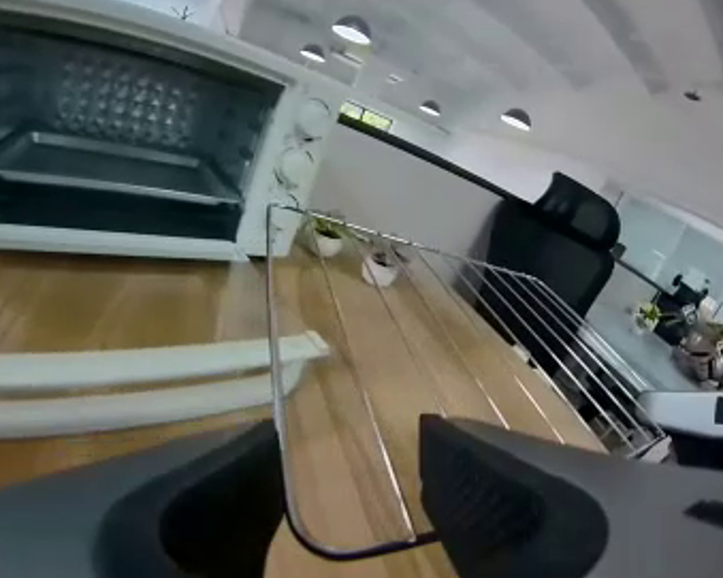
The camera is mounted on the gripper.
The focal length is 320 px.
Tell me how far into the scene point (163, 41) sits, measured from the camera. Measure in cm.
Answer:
21.6 centimetres
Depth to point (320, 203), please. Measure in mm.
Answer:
754 millimetres
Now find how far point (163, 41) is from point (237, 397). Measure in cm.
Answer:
32.6 centimetres
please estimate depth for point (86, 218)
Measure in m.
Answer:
0.280 metres
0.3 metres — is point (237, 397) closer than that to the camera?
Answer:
Yes
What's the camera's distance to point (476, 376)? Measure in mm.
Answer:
429 millimetres
